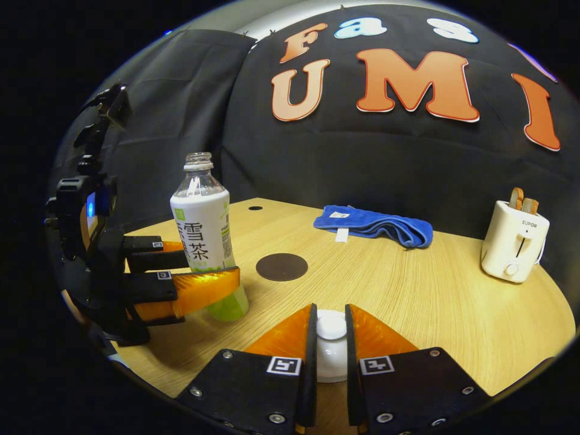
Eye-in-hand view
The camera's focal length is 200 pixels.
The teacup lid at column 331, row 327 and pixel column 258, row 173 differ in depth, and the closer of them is the teacup lid at column 331, row 327.
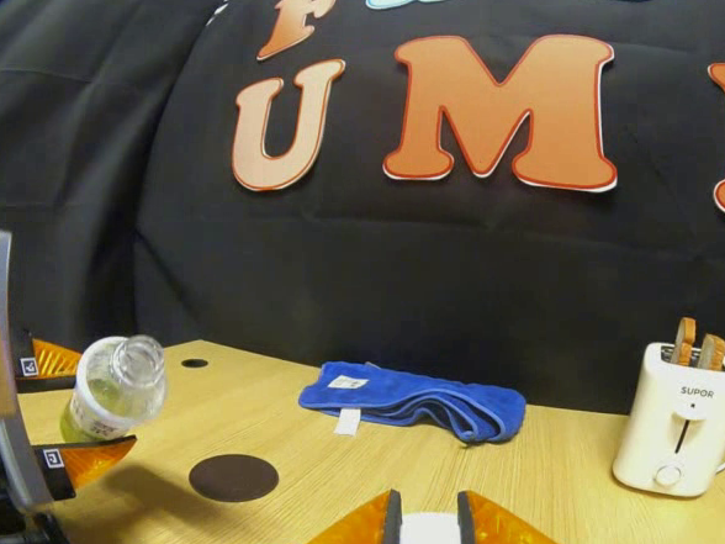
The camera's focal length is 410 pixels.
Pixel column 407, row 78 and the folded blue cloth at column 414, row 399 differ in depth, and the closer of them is the folded blue cloth at column 414, row 399.
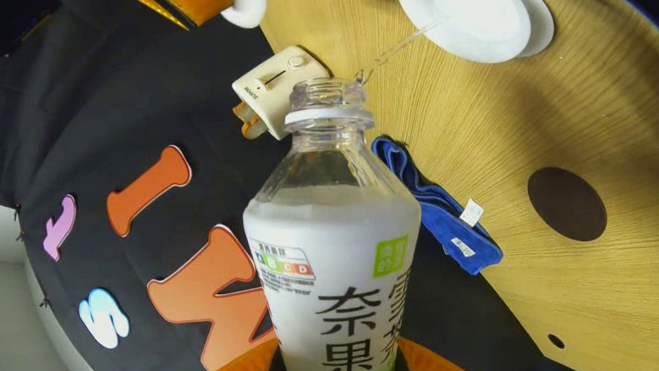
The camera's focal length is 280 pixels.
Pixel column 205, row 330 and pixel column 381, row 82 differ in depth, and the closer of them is pixel column 381, row 82.
